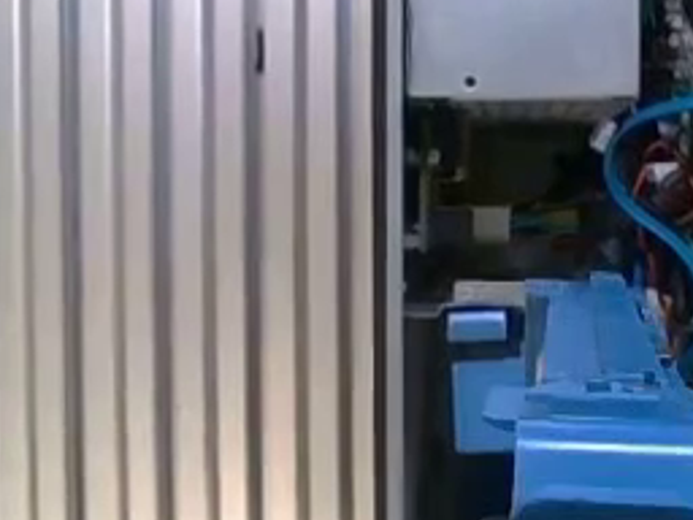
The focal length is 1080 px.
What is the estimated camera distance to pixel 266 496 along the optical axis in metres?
0.459

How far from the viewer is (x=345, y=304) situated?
45.0 centimetres

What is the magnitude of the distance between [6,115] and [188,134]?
0.075 m

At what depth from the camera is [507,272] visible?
1.134ft

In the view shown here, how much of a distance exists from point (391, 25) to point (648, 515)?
0.199 m

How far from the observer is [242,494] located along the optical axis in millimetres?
459

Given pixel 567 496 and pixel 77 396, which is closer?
pixel 567 496

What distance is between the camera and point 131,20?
45.7cm

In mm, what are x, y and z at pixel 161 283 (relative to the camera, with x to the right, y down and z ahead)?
(-75, 9, 460)

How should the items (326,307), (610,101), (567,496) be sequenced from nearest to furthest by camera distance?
1. (567,496)
2. (610,101)
3. (326,307)

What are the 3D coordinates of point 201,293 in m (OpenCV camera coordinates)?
(-0.058, 0.014, 0.457)

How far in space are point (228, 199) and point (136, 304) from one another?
58 mm

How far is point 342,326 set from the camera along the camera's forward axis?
0.451 meters

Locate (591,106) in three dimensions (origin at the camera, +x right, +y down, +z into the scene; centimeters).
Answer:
(7.1, -4.4, 30.4)

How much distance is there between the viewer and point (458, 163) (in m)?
0.330

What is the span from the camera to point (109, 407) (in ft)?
1.530

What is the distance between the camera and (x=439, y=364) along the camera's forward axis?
0.314 m

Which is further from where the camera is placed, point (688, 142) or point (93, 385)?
point (93, 385)

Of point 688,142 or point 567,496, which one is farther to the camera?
point 688,142

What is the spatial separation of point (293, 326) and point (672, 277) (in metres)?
0.165

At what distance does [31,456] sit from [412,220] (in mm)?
239

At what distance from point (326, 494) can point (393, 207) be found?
8.01 inches

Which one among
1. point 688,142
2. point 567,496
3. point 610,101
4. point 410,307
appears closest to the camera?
point 567,496
